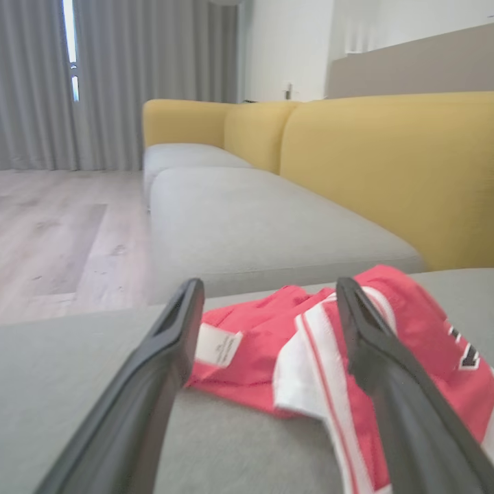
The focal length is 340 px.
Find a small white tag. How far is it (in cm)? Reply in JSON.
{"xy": [217, 342], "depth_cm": 24.5}
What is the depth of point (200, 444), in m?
0.217
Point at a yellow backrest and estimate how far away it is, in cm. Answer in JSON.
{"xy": [451, 165], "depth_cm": 71.4}
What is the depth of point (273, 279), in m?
0.598
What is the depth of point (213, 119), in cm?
261.8
